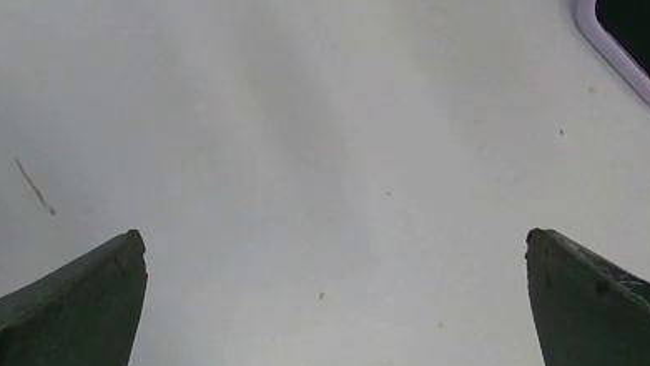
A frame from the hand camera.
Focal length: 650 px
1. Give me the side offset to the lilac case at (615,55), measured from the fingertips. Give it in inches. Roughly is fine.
right 5 in
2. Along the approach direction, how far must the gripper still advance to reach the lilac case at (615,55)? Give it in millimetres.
140 mm
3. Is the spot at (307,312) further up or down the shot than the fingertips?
down
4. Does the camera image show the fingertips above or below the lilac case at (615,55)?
below
